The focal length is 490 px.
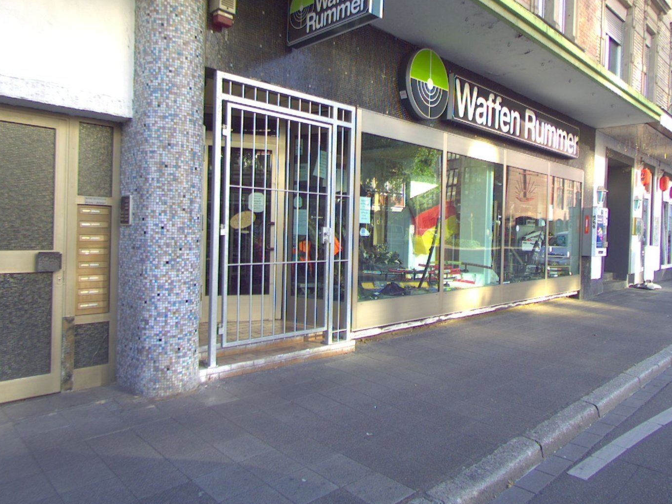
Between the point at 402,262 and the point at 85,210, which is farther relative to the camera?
the point at 402,262

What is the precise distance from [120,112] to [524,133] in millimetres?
6406

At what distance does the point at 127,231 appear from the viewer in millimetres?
4178

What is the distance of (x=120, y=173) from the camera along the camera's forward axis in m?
4.24

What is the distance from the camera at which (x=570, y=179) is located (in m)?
10.7

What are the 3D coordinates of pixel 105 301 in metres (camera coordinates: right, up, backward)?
(-1.99, -0.41, -4.22)

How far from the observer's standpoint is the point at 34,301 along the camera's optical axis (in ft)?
12.6

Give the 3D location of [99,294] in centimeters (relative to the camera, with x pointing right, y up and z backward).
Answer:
(-203, -35, -418)

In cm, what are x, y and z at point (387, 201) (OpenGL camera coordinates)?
(85, 81, -810)

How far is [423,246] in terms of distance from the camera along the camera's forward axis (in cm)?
786

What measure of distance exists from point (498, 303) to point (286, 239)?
3.96 metres

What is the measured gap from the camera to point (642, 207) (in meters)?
13.7

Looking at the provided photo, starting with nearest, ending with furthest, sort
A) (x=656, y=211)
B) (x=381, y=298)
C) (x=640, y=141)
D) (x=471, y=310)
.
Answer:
(x=381, y=298), (x=471, y=310), (x=640, y=141), (x=656, y=211)

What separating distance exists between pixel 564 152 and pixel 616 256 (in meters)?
5.42

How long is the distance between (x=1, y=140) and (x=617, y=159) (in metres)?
13.5

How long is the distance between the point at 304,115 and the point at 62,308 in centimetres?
279

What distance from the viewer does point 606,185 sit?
11260 millimetres

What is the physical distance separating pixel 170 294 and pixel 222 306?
1.80 meters

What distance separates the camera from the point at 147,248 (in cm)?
388

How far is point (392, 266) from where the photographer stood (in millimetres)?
7230

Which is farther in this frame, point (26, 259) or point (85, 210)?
point (85, 210)

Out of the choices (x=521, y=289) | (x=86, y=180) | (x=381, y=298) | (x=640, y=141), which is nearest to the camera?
(x=86, y=180)

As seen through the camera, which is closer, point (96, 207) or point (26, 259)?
point (26, 259)
